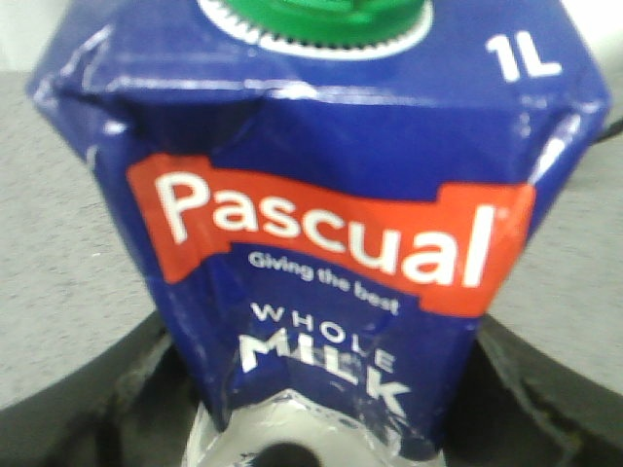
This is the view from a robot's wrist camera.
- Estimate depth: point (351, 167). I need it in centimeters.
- 5.6 centimeters
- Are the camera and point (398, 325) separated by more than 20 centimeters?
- no
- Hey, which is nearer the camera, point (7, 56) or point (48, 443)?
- point (48, 443)
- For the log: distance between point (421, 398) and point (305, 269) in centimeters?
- 4.0 centimeters
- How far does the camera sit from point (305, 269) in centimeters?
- 7.1 centimeters
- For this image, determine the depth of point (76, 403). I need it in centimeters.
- 7.0 centimeters
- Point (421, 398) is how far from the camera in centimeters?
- 9.1 centimeters
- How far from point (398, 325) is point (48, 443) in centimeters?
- 5.1 centimeters
